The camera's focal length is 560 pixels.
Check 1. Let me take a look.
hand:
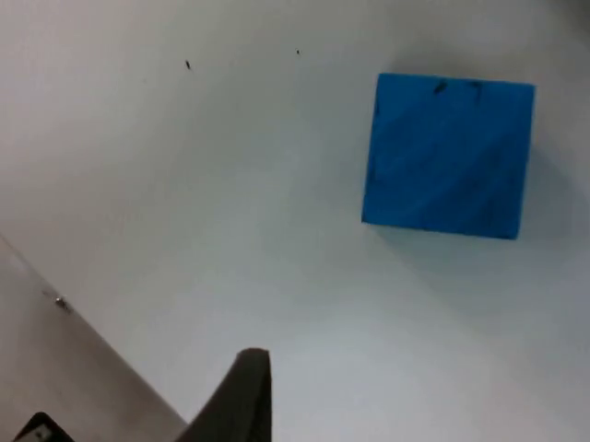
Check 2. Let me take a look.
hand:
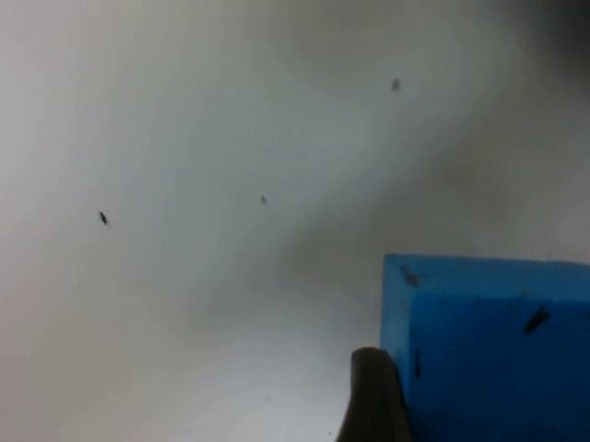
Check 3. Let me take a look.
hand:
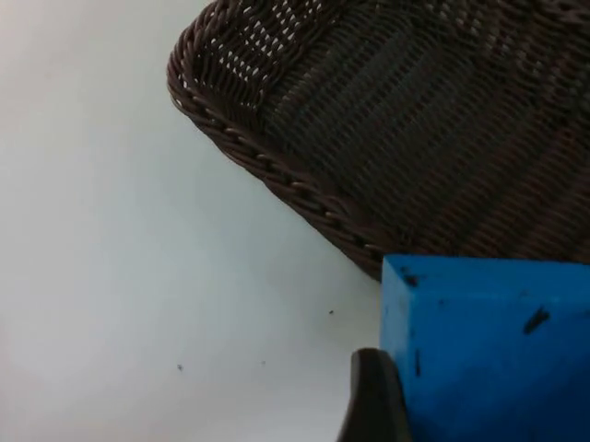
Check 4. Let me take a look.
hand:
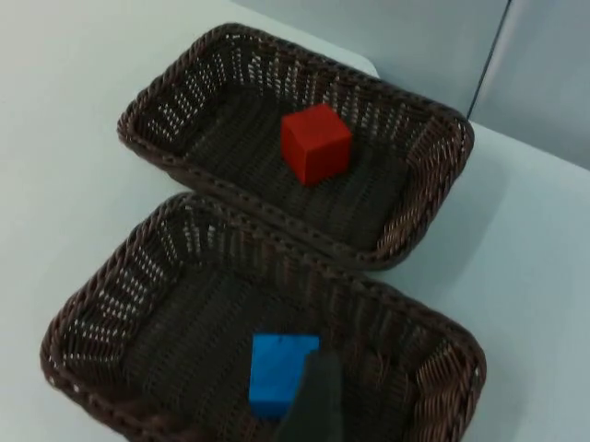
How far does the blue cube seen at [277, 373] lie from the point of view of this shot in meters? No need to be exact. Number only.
0.40
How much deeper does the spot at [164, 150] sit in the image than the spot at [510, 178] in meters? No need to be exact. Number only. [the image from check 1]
0.07
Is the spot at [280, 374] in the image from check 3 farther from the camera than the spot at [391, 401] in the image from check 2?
Yes
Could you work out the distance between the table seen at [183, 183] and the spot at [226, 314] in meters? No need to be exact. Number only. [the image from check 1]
0.06
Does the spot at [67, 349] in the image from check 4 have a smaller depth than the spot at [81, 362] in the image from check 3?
No
